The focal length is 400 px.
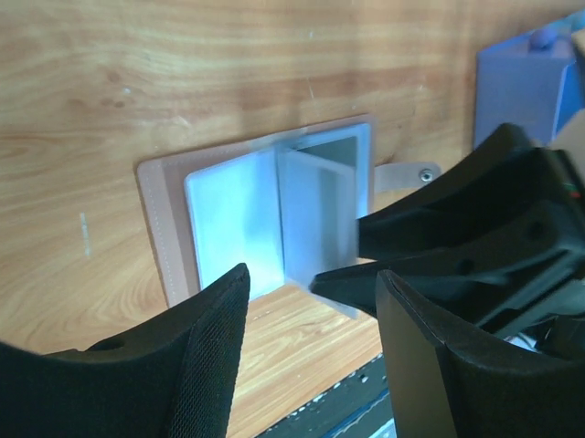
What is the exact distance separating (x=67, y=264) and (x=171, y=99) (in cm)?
9.1

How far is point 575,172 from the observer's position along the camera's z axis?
168 millimetres

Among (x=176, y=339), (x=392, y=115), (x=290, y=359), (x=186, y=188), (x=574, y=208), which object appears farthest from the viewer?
(x=290, y=359)

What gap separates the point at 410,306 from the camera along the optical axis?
0.100m

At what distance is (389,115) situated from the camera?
0.927 feet

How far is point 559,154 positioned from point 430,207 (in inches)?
2.51

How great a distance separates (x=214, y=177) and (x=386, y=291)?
0.416ft

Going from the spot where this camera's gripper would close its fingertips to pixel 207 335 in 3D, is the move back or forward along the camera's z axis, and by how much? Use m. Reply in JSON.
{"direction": "back", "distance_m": 0.058}

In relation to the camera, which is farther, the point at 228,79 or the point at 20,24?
the point at 228,79

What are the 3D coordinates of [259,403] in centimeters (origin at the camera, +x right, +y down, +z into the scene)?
(-2.6, 14.5, 30.8)

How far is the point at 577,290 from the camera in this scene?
0.521 ft

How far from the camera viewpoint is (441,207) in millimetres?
202

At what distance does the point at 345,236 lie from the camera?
0.697 ft

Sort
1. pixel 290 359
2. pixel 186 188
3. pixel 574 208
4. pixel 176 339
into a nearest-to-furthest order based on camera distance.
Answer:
pixel 176 339, pixel 574 208, pixel 186 188, pixel 290 359

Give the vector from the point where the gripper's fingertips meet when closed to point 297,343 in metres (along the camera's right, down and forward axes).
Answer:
(-0.004, 0.078, 0.161)

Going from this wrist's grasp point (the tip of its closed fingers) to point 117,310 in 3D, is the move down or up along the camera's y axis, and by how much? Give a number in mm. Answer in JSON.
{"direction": "down", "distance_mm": 28}

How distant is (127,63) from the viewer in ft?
0.572

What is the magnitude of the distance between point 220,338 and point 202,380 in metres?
0.016

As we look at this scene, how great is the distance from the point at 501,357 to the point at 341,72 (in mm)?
213

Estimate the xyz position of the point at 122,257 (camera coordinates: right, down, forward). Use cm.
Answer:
(-8.5, 2.0, 20.3)

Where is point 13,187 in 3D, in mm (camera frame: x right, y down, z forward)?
(-113, -13, 166)

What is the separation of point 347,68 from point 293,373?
235 mm

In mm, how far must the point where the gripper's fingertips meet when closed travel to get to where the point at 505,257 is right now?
80

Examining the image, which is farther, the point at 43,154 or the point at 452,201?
the point at 452,201

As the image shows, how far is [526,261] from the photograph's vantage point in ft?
0.491

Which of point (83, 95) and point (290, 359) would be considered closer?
point (83, 95)

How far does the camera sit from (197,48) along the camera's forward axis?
18.9 cm
